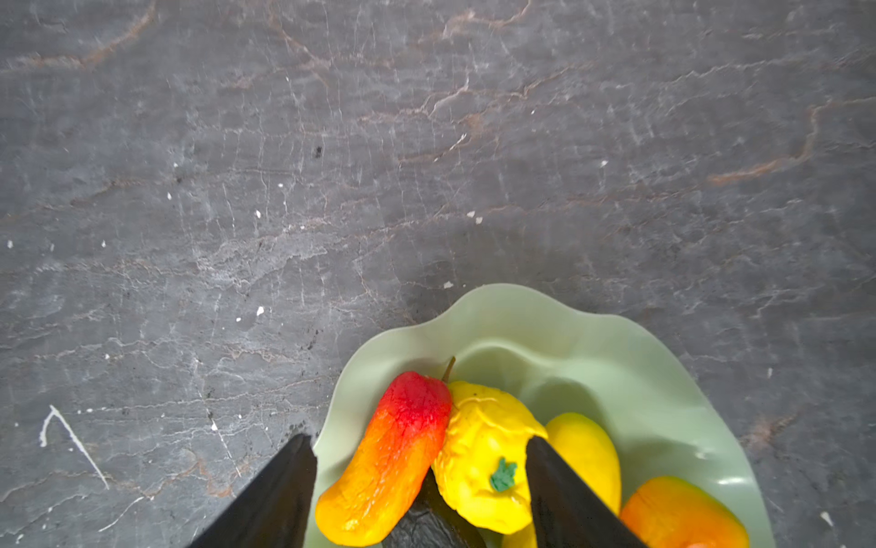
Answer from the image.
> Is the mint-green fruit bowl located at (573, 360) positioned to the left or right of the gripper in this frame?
right
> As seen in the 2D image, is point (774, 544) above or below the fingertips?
below
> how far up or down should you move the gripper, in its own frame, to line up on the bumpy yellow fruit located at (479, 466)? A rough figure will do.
down 0.06 meters
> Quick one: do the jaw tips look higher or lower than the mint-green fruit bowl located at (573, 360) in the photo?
lower
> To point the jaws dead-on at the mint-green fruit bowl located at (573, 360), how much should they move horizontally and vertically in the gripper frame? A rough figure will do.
right 0.09 meters, then down 0.04 meters
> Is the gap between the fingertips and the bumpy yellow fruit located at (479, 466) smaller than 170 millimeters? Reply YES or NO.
YES
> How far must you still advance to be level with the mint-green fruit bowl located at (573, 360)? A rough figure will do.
0.08 meters
